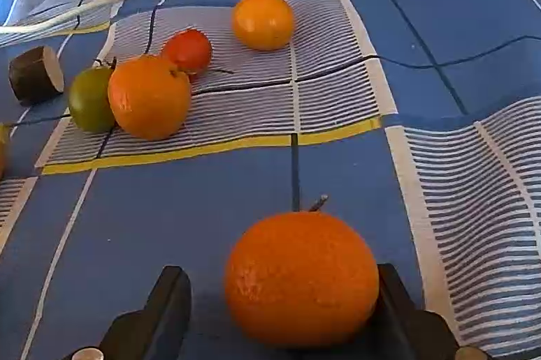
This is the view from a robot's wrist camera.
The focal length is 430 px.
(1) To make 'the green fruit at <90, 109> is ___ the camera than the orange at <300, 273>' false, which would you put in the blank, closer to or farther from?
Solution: closer to
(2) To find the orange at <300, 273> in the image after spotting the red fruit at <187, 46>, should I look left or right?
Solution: right
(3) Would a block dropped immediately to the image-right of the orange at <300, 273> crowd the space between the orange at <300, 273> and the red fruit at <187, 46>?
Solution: no
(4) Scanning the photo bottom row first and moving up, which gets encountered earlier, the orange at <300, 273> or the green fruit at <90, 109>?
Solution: the orange
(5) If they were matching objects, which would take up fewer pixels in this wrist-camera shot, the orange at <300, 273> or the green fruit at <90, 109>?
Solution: the green fruit
